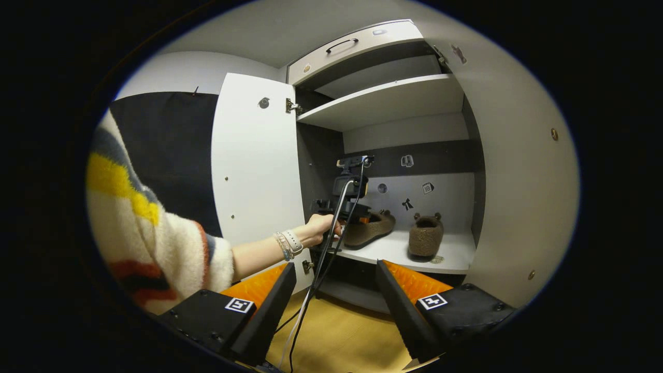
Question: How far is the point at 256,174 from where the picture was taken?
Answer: Approx. 0.379 m

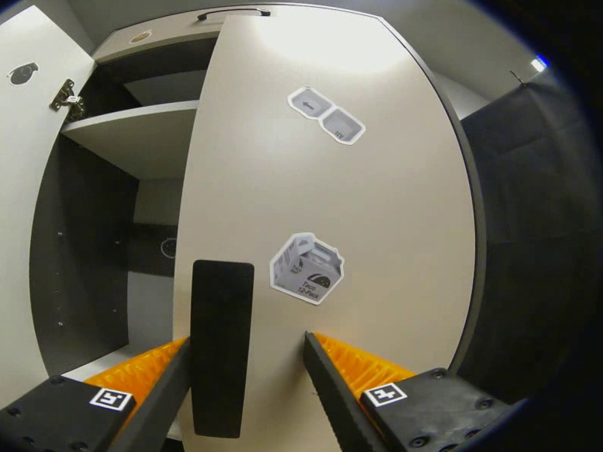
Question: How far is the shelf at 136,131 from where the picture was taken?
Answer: Approx. 0.247 m

